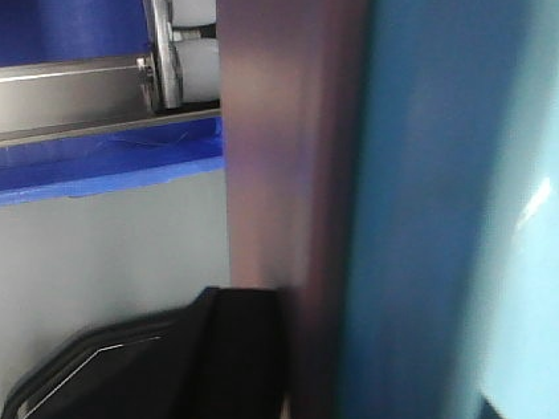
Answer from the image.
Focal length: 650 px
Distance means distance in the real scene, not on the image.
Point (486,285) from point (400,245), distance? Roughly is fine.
11 mm
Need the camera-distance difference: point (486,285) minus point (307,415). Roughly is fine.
-36 mm
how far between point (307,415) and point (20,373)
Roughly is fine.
1008 mm
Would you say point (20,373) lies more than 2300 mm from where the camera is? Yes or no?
no
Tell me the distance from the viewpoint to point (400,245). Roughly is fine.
69 mm
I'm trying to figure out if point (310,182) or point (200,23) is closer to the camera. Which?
point (310,182)
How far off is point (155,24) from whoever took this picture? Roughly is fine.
304 mm
